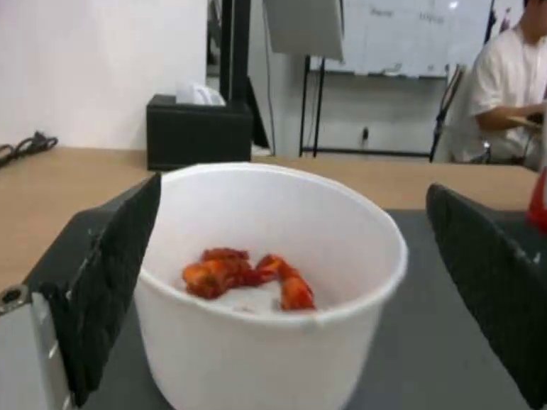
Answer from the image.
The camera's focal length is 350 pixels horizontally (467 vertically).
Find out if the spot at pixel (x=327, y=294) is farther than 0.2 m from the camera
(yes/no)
Yes

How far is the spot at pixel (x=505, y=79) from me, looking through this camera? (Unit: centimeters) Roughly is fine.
Approximately 189 cm

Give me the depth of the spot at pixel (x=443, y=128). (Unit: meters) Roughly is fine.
Approximately 2.17 m

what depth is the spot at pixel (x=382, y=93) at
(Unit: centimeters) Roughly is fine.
Approximately 318 cm

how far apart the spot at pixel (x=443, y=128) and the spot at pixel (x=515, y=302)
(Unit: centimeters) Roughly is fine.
Approximately 234 cm

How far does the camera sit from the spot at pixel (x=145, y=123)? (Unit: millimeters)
Approximately 759 mm

